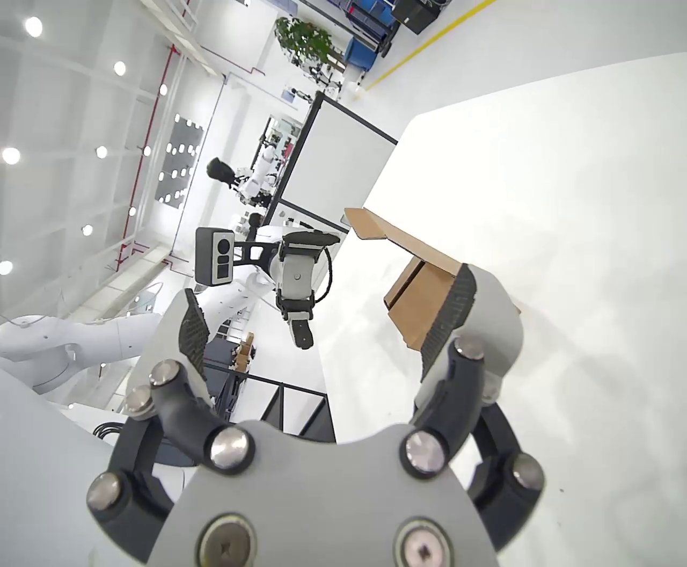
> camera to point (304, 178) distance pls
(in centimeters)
The depth is 91 cm.
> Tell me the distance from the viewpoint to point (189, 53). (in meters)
Estimated at 4.89 m.
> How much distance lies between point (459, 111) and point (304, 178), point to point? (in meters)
They're about 0.56 m apart.
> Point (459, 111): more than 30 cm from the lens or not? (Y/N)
Y.
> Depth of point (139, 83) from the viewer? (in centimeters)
Maybe 468 cm.
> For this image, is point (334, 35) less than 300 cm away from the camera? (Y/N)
N.
